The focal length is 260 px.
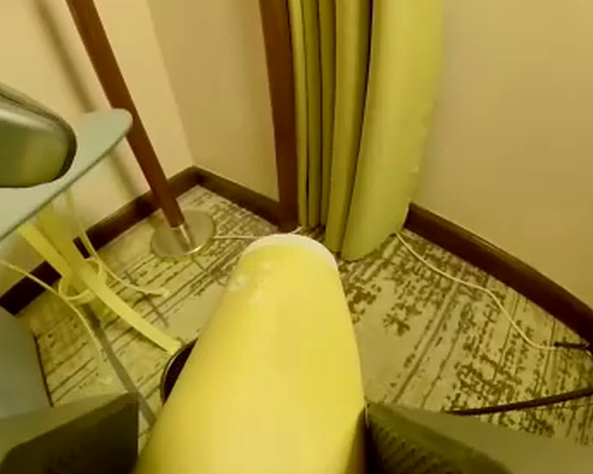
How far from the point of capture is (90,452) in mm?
38

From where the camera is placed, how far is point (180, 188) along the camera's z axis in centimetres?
114.0

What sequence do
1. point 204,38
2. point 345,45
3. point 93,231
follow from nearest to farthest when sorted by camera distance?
point 345,45
point 204,38
point 93,231

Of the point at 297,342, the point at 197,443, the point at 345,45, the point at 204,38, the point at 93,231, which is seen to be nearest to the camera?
the point at 197,443

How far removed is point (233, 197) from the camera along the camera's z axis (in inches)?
42.43

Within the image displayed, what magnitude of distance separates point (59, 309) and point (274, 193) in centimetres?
90.1

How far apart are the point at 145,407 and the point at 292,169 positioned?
30.92 inches

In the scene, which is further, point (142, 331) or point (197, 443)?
point (142, 331)

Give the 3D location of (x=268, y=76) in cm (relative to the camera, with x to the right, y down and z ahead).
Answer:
(-5.9, -40.4, 60.9)

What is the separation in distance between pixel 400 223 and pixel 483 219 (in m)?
0.263

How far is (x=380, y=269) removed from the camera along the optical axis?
81.8cm

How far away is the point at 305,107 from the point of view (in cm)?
66.8

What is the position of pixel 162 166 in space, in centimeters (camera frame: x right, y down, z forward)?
(-57.7, -32.7, 104.2)

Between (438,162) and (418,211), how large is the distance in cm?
18.4

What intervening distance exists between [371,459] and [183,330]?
71.9 cm

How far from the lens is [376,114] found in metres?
0.520

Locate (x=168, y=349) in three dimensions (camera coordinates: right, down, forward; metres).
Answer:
(-0.342, 0.302, 0.601)

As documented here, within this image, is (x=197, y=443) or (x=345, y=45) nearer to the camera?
(x=197, y=443)

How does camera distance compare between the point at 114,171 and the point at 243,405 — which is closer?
the point at 243,405

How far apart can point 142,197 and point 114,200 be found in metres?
0.120

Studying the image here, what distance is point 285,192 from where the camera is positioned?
85.0 cm

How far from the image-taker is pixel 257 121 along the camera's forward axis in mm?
753

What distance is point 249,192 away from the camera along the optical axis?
3.246 ft
